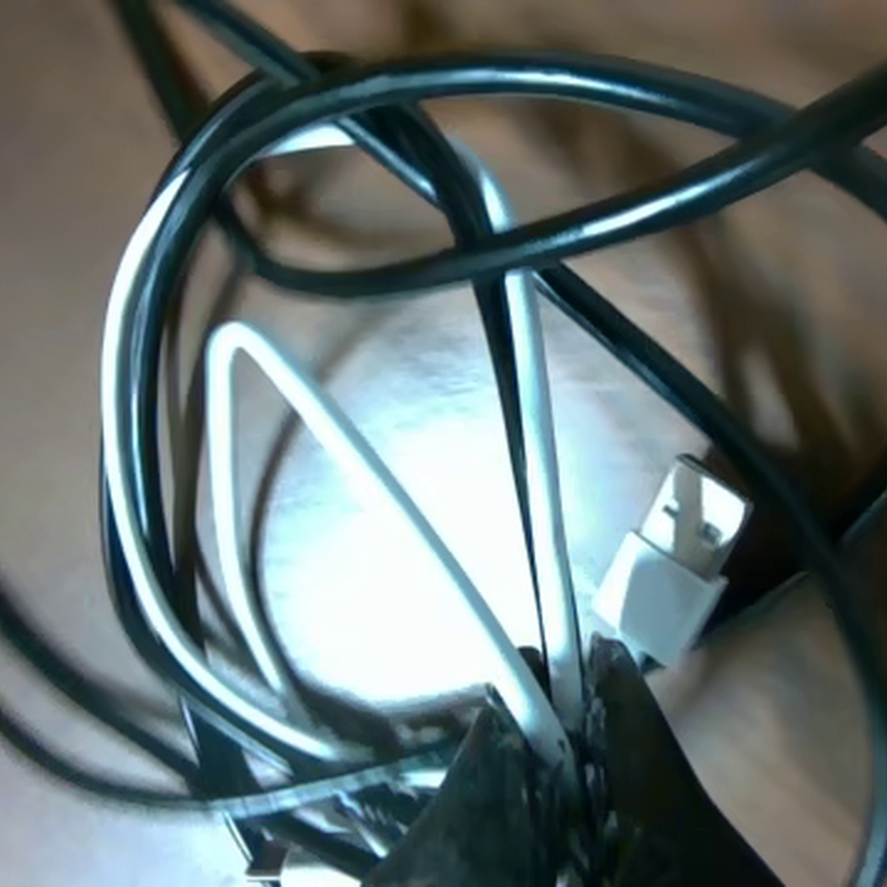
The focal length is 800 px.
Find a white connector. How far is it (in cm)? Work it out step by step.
Position in the image: (664, 582)
Edge pixels: (627, 535), (721, 589)
Size in the image = √((721 − 627)² + (589 − 535)²) = 108 px
Actual size ≈ 1.5 cm
Depth = focal length × actual size ÷ size in the image = 800 × 1.5 ÷ 108 = 11.1 cm
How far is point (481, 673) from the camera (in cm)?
13.2
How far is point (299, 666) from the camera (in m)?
0.144
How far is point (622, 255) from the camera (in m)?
0.112
